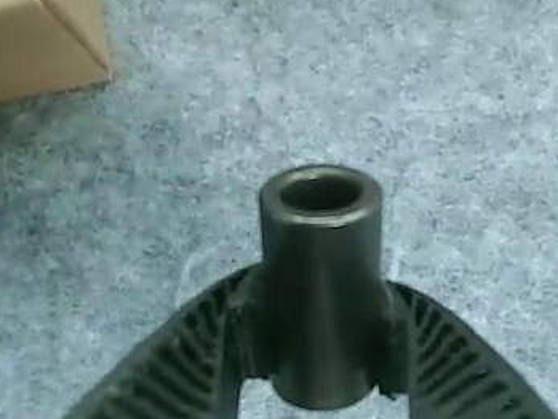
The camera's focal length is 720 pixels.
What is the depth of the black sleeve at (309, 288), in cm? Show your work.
Real size ≈ 2.1 cm
Edges: (249, 296), (383, 279)
Apparent size = sqrt((383 - 249)^2 + (296 - 279)^2) = 135 px
Depth = focal length * real size / apparent size = 720 * 2.1 / 135 = 11.2 cm
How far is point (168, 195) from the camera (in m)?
0.195
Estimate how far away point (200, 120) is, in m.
0.199
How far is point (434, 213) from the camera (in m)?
0.196
